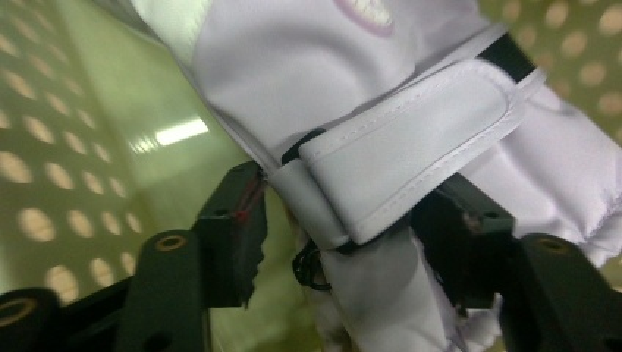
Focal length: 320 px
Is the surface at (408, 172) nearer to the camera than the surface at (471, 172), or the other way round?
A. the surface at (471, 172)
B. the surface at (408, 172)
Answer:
B.
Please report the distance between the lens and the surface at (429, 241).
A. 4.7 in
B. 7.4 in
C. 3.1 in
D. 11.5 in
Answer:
C.
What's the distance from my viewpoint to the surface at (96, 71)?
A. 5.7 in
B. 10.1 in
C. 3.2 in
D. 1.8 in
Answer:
A.
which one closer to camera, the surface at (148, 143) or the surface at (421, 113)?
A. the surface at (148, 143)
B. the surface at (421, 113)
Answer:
B.
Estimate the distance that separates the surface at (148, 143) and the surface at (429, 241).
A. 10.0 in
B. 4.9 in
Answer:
B.
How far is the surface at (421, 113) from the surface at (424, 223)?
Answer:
1.1 in.
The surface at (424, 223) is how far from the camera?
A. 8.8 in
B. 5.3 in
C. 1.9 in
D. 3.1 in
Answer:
D.
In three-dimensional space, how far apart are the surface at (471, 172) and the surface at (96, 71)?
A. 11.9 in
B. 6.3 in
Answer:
B.
